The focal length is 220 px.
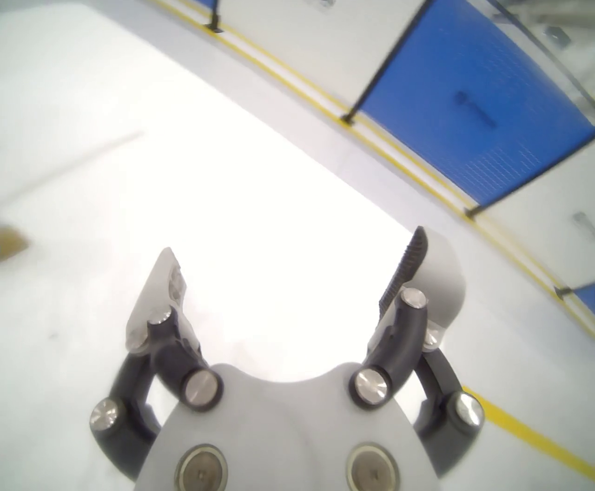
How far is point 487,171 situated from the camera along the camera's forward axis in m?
1.755

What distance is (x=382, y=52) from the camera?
61.26 inches

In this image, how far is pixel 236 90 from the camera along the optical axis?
60.63 inches

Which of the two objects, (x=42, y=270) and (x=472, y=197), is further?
(x=472, y=197)

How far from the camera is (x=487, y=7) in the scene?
1159mm

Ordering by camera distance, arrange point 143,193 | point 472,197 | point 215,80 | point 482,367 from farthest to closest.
1. point 472,197
2. point 215,80
3. point 482,367
4. point 143,193

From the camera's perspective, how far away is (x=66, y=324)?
19.0 cm

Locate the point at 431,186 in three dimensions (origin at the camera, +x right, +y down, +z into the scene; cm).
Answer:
(123.1, -42.8, 192.3)

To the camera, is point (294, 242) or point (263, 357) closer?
point (263, 357)

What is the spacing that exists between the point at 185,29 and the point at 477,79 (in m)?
2.202

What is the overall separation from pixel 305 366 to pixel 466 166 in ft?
7.379

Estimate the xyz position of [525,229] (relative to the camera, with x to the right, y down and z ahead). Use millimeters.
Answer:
(2170, -49, 1922)

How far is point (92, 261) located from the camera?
222 millimetres

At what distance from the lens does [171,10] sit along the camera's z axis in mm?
1742

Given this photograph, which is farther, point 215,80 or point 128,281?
point 215,80

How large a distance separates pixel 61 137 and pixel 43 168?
0.052m

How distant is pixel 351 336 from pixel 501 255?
2.373 m

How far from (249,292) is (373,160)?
1.770 meters

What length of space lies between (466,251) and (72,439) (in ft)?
7.130

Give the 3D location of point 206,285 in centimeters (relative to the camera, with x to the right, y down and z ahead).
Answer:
(-9.7, 5.7, 25.4)

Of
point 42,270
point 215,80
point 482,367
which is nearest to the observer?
point 42,270

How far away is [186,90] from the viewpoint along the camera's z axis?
1.310 feet

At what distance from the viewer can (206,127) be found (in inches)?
14.67
